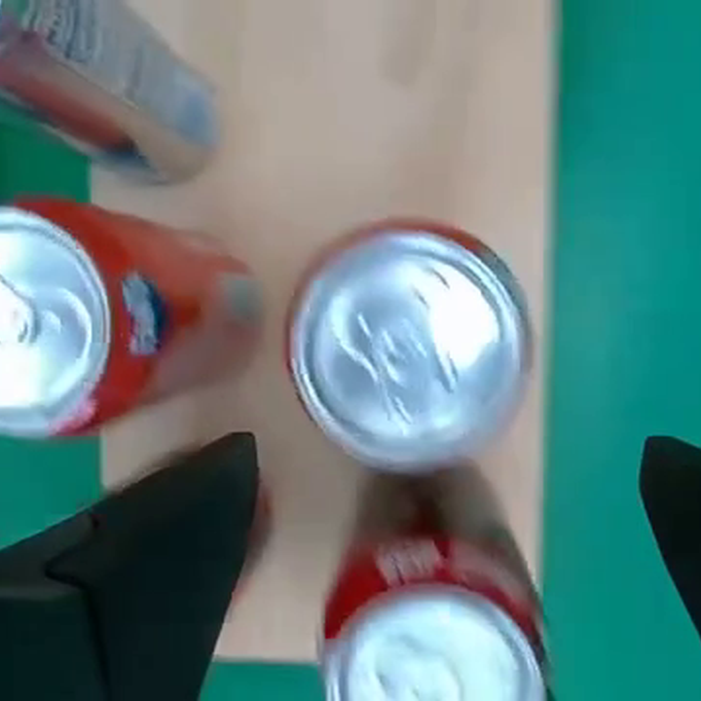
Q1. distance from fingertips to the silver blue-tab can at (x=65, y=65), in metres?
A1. 0.160 m away.

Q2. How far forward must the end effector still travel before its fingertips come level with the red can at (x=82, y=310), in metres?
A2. 0.043 m more.

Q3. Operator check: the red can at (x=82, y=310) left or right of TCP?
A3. It's left for the red can at (x=82, y=310).

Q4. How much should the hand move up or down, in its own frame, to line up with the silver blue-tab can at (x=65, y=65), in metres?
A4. Move 0.070 m up.

